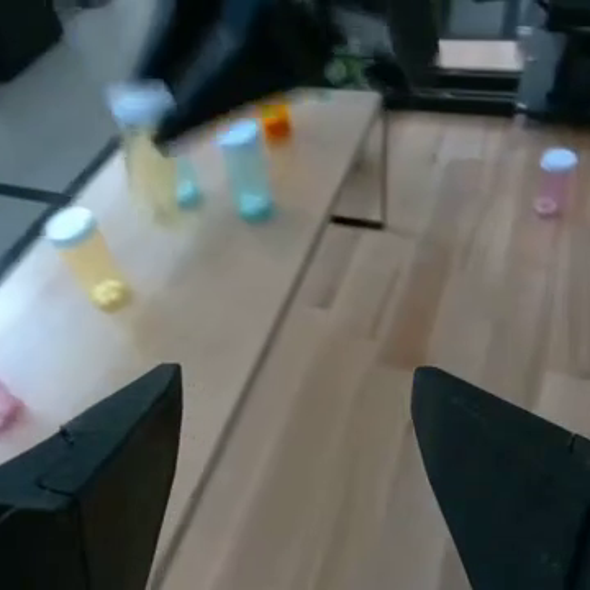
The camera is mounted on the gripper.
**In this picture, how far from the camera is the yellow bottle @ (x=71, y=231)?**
29.0 cm

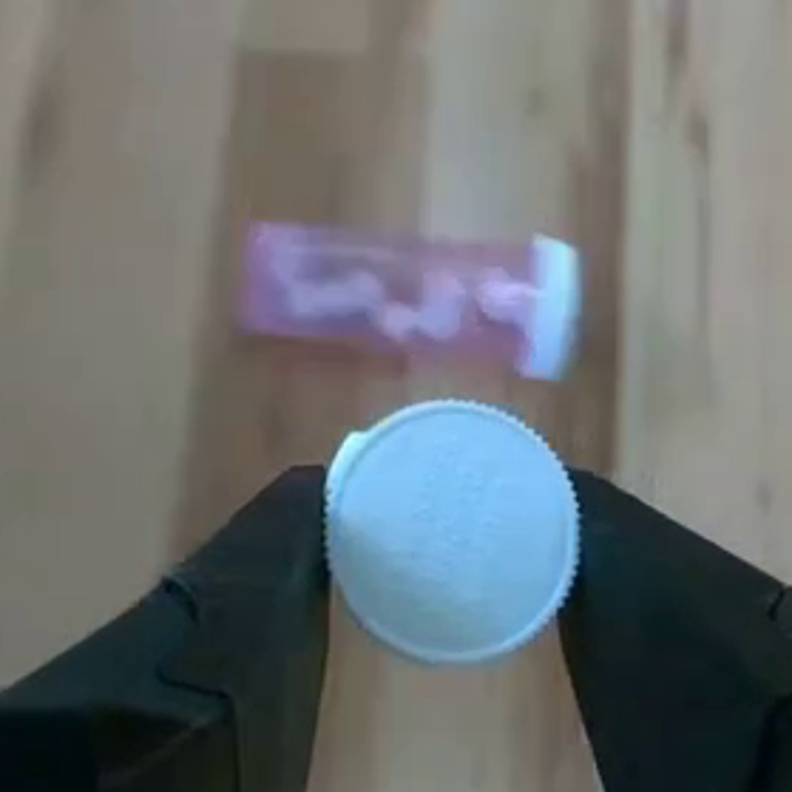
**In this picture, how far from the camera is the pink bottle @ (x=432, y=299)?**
19.0 cm

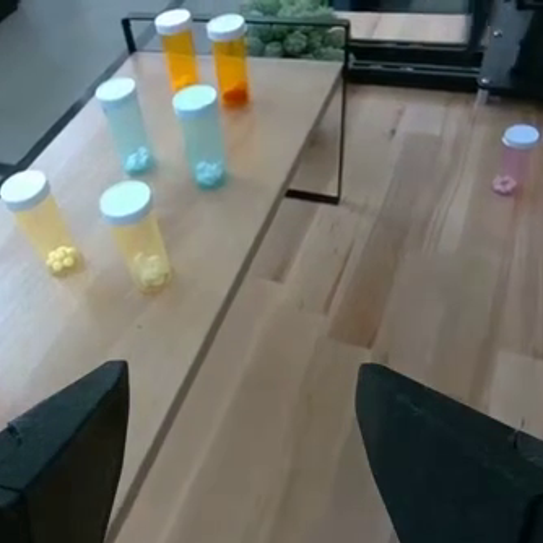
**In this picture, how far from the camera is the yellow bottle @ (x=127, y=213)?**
25.6 cm

